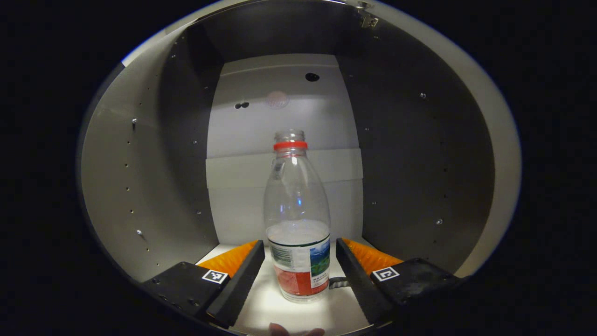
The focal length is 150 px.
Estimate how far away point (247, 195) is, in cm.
28.5
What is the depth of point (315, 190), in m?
0.119
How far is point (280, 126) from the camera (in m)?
0.302
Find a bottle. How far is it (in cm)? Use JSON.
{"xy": [297, 219], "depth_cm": 11.0}
